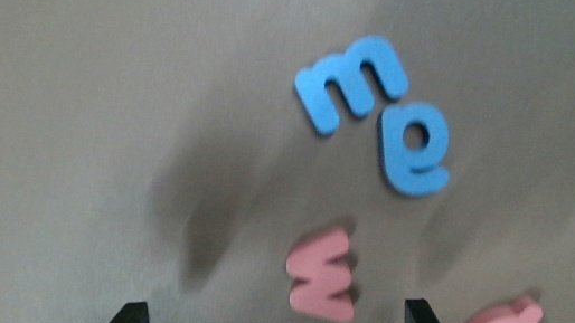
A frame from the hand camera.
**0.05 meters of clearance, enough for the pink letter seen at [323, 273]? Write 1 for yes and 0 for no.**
1

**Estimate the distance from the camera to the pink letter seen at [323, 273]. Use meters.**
About 0.167 meters.

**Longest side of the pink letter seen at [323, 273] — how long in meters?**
Estimated 0.034 meters.

